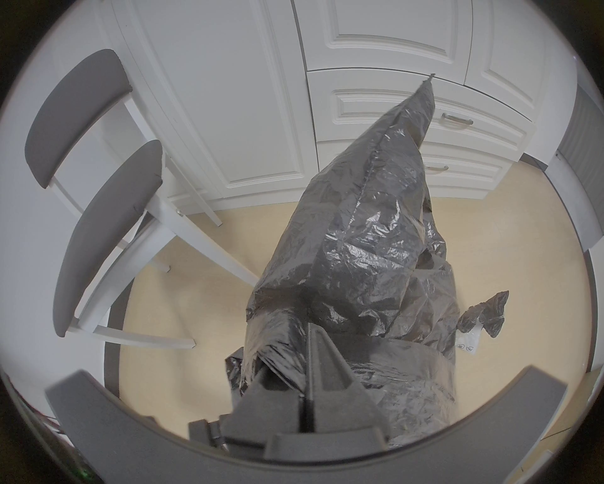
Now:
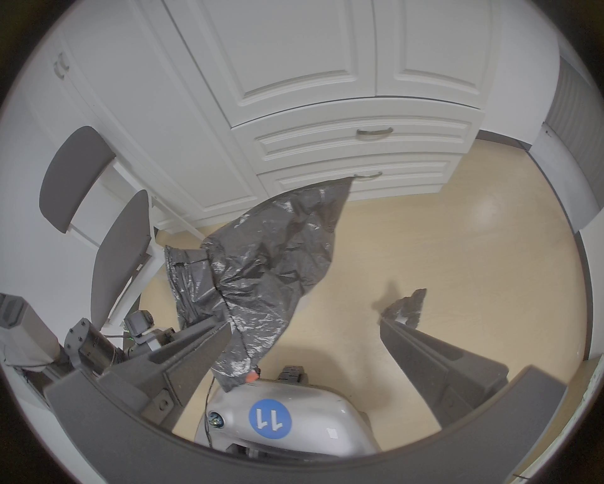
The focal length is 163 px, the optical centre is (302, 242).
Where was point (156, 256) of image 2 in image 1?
[163, 221]
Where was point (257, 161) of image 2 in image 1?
[324, 123]
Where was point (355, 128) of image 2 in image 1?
[442, 111]
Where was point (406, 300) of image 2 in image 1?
[484, 305]
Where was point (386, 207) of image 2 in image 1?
[440, 208]
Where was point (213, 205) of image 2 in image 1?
[242, 180]
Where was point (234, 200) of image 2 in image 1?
[273, 177]
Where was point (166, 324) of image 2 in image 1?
[161, 327]
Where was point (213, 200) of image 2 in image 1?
[245, 173]
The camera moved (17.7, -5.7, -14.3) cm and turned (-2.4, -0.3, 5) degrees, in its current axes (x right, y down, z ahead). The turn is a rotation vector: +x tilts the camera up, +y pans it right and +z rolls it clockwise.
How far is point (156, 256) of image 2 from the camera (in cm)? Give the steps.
Same point in image 1: (163, 221)
Lens distortion: too large to triangulate
Depth ≈ 32.4 cm
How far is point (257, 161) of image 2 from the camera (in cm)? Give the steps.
Same point in image 1: (324, 123)
Lens distortion: too large to triangulate
Depth ≈ 48.7 cm
